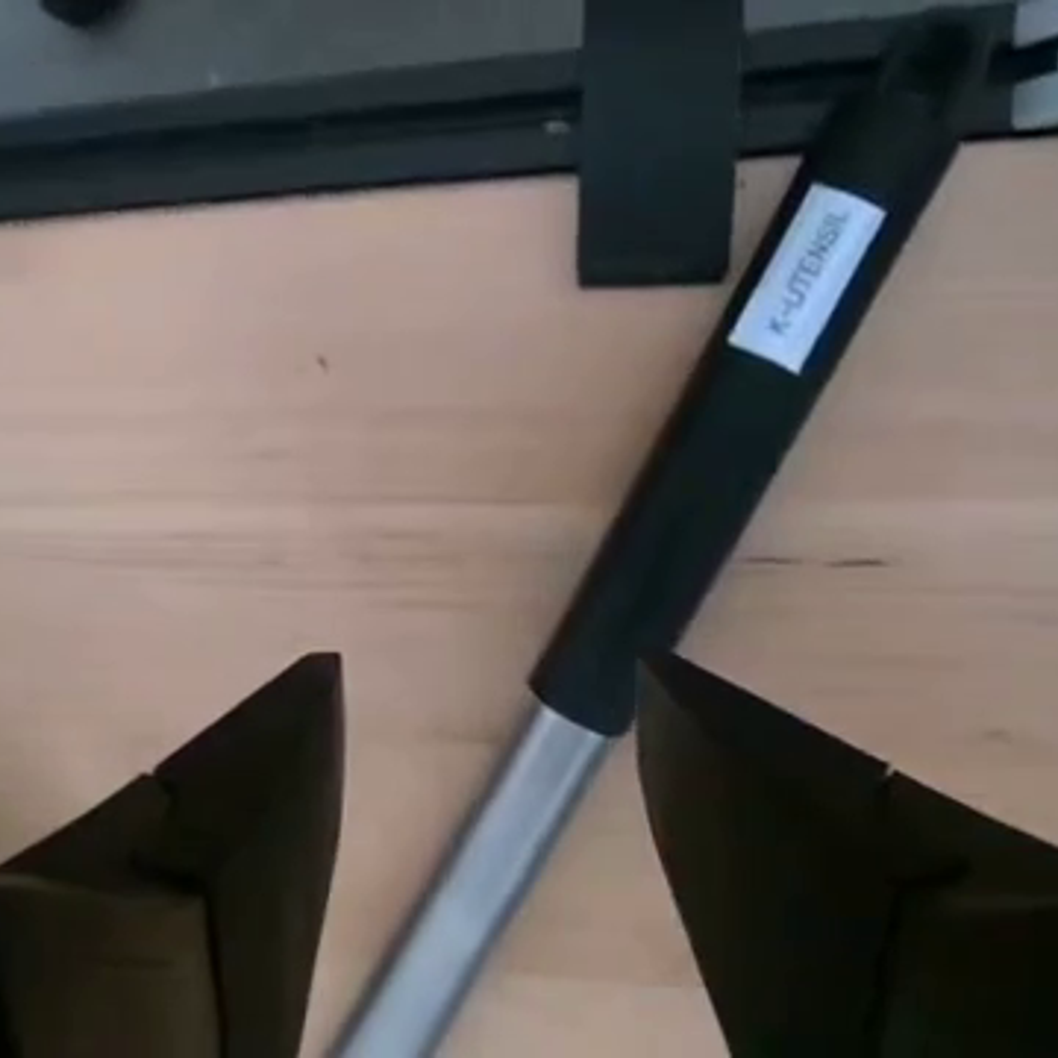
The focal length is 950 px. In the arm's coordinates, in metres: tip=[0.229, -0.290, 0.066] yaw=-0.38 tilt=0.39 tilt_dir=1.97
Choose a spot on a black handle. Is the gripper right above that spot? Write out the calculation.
Black handle: pixel (886, 145)
Spot straight below the gripper: (562, 622)
Offset right in the image ≈ 0.051 m
Offset up in the image ≈ 0.078 m
Image right, in the arm's axes = (cos(yaw), sin(yaw)) = (cos(-0.38), sin(-0.38)) = (0.929, -0.371)
Image up, in the arm's axes = (-sin(yaw), cos(yaw)) = (0.371, 0.929)
Move = offset right * image right + offset up * image up = 0.051 * (0.929, -0.371) + 0.078 * (0.371, 0.929) = (0.076, 0.054) m
Goal = tip + move = (0.229, -0.290) + (0.076, 0.054) = (0.305, -0.236) m
Length of the move = sqrt(0.076^2 + 0.054^2) = 0.093 m
Lined up (within 0.02 m)? 0.093 >= 0.02, so no
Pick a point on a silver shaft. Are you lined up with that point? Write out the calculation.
Silver shaft: pixel (409, 1009)
Spot straight below the gripper: (562, 622)
Offset right in the image ≈ -0.030 m
Offset up in the image ≈ -0.080 m
Image right, in the arm's axes = (cos(yaw), sin(yaw)) = (cos(-0.38), sin(-0.38)) = (0.929, -0.371)
Image up, in the arm's axes = (-sin(yaw), cos(yaw)) = (0.371, 0.929)
Move = offset right * image right + offset up * image up = -0.030 * (0.929, -0.371) + (-0.080) * (0.371, 0.929) = (-0.058, -0.063) m
Goal = tip + move = (0.229, -0.290) + (-0.058, -0.063) = (0.171, -0.353) m
Length of the move = sqrt((-0.058)^2 + (-0.063)^2) = 0.086 m
Lined up (within 0.02 m)? 0.086 >= 0.02, so no
